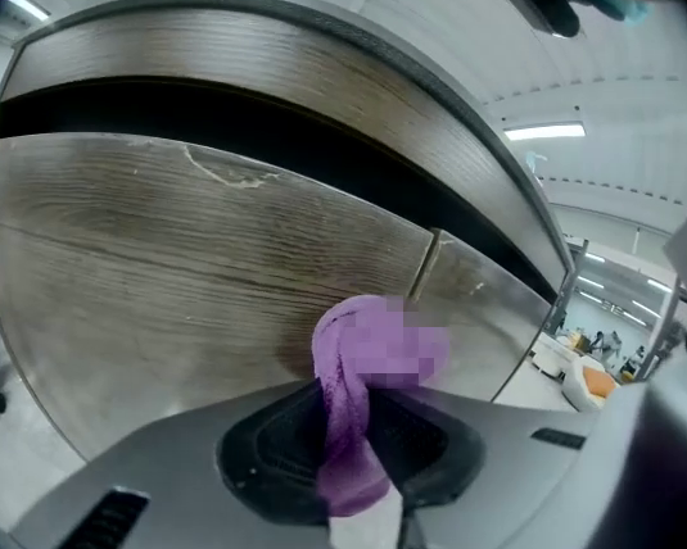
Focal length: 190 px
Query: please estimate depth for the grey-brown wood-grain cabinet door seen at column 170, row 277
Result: 8.0 centimeters
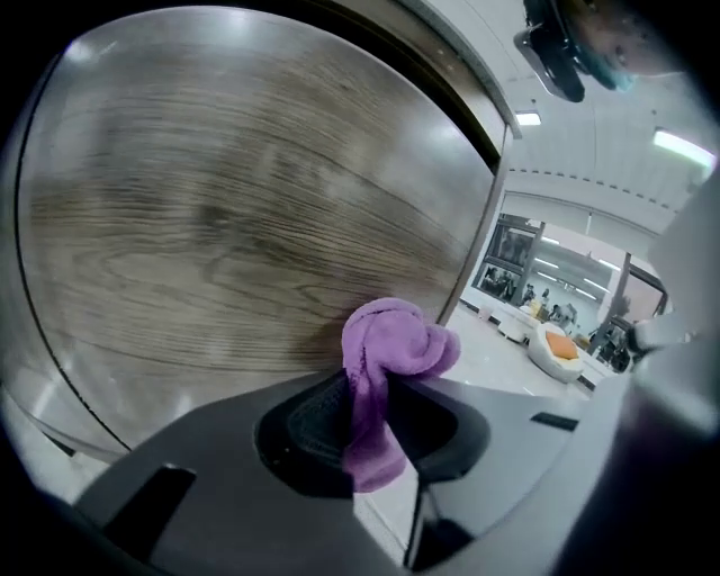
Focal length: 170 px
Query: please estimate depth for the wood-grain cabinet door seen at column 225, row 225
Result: 5.8 centimeters
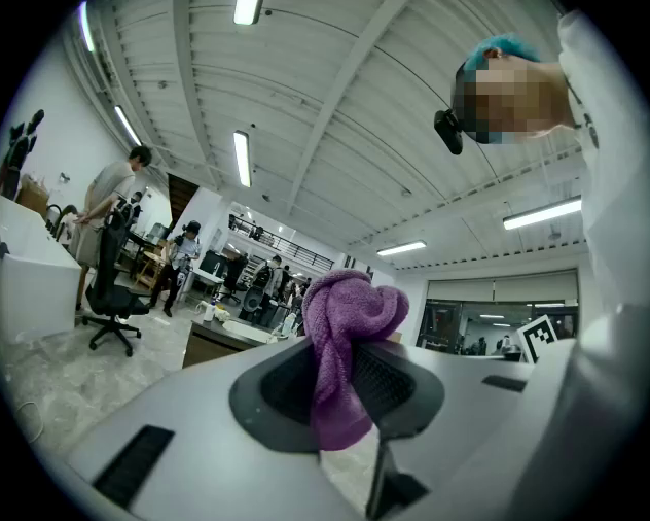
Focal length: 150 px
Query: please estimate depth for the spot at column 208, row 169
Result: 250.0 centimeters
